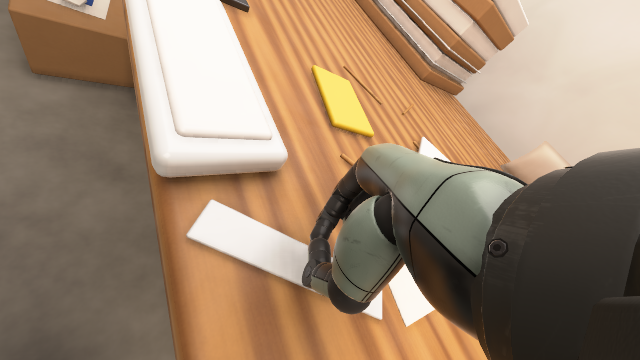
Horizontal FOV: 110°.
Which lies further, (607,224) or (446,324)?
(446,324)

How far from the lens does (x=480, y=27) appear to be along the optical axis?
2.631 feet

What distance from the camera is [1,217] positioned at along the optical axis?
0.618 m

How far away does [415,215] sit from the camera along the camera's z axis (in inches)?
2.72

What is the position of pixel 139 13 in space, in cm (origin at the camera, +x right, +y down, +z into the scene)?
(-17.2, -15.8, 21.6)

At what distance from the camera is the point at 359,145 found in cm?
36.0

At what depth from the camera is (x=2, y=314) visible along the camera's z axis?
1.759 feet

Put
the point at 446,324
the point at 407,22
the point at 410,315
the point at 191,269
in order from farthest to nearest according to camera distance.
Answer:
the point at 407,22, the point at 446,324, the point at 410,315, the point at 191,269

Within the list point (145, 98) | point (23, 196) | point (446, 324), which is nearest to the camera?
point (145, 98)

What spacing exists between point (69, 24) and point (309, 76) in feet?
3.252

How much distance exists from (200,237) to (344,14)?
3.035ft

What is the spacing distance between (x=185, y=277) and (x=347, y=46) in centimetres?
65.6

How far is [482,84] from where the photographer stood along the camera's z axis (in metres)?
1.397

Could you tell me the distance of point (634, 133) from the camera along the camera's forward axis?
0.999 meters

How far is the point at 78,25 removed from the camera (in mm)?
794

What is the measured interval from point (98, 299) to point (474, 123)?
1469 millimetres

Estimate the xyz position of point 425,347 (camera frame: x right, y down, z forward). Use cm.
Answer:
(10.1, 16.0, 21.7)

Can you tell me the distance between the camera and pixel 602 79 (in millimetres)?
1053

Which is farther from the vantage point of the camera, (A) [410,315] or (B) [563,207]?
(A) [410,315]

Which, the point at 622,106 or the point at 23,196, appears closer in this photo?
the point at 23,196

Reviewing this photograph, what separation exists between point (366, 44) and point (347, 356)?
2.699 feet

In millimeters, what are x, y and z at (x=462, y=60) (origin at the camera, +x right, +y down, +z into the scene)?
(561, -471, 893)

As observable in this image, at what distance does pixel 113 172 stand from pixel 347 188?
39.67 inches
